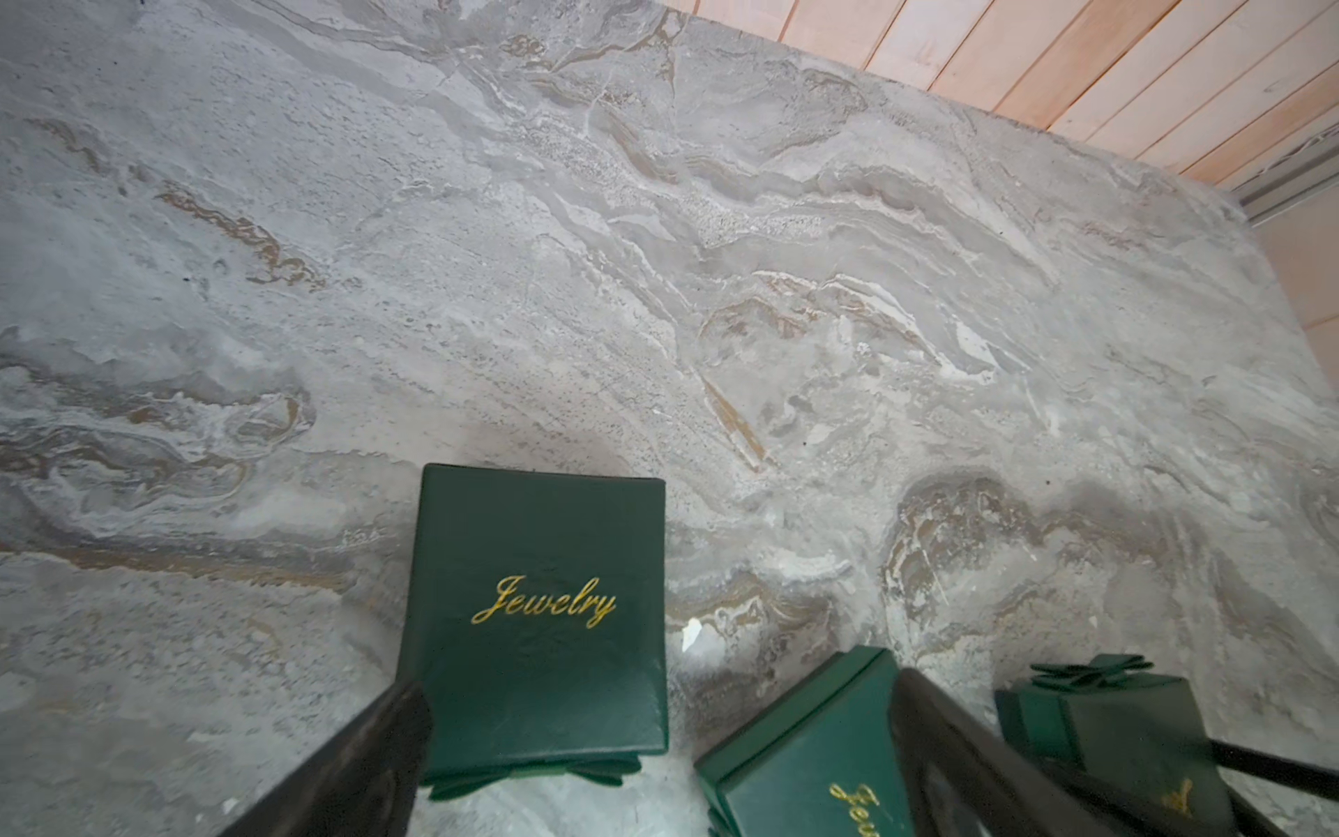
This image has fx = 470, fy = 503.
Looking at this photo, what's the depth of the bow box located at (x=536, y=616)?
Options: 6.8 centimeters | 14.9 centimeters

14.9 centimeters

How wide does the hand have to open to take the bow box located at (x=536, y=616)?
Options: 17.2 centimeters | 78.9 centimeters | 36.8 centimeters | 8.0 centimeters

8.0 centimeters

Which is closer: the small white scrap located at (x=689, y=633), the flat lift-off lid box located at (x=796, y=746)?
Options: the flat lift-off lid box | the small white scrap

the flat lift-off lid box

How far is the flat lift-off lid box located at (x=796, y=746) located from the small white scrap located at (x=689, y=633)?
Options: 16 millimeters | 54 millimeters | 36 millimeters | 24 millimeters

54 millimeters

